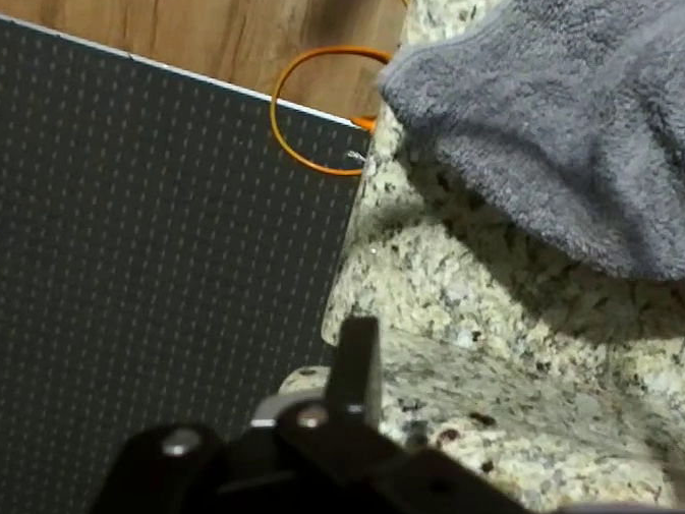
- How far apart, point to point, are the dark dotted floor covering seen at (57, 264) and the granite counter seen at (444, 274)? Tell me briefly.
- About 1.11m apart.
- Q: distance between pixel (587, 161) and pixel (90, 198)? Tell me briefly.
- About 1.16m, straight-line.
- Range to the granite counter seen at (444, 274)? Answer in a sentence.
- It's 0.38m away.
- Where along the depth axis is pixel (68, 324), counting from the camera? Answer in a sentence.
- Pixel (68, 324) sits about 1.38m away.
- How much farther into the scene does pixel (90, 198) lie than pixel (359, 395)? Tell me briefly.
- Close to 1.19m.
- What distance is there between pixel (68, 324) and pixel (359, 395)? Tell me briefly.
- Estimated: 1.34m.
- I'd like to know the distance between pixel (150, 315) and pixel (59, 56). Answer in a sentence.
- My estimate is 0.44m.
